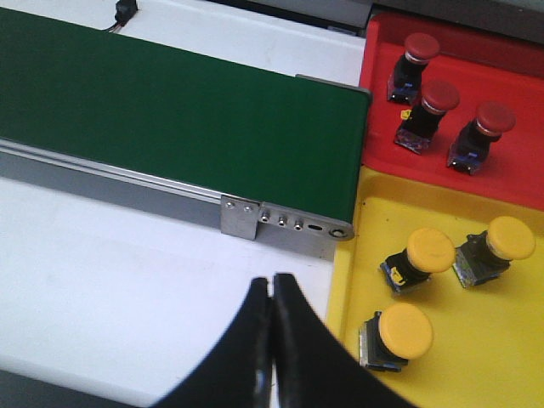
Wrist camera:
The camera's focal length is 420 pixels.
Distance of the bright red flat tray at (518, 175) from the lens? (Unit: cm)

approximately 46.6cm

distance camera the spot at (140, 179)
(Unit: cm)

approximately 34.9cm

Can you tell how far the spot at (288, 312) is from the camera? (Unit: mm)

approximately 92mm

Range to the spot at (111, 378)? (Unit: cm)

approximately 32.6cm

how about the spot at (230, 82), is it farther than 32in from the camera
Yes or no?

no

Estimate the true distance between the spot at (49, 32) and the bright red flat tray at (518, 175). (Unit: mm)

approximately 514mm

